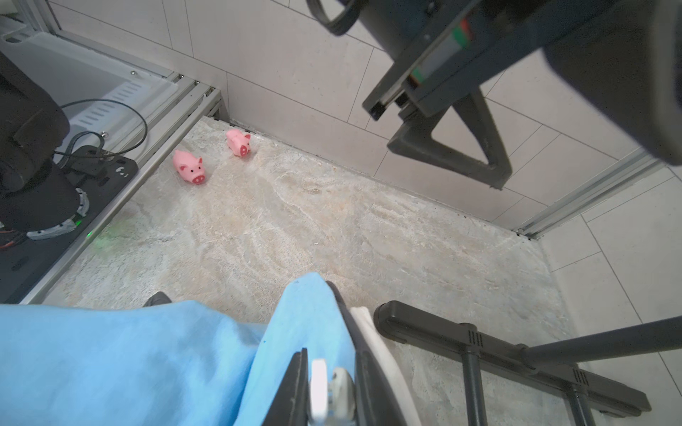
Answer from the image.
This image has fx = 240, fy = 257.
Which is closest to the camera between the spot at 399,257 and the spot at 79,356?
The spot at 79,356

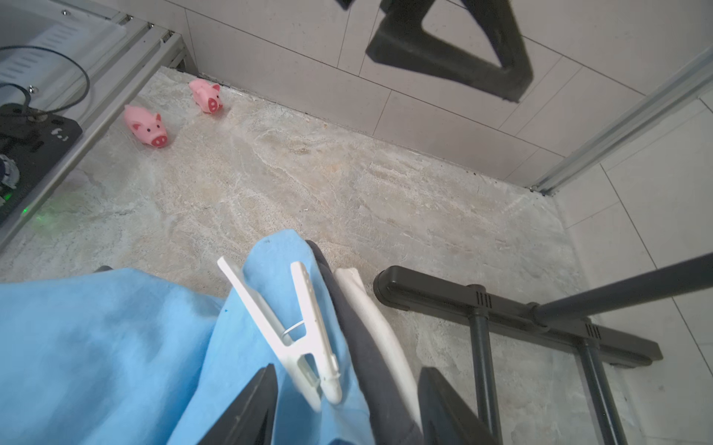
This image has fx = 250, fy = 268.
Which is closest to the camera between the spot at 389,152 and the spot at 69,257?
The spot at 69,257

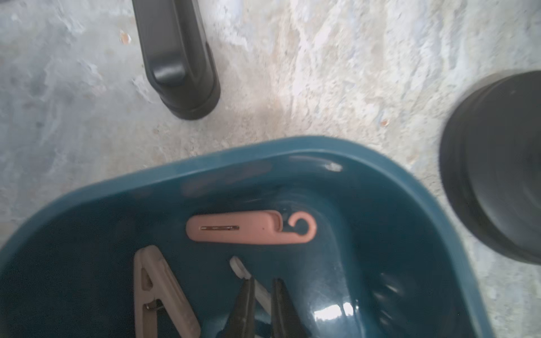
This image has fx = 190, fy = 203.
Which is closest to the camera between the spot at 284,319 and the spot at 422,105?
The spot at 284,319

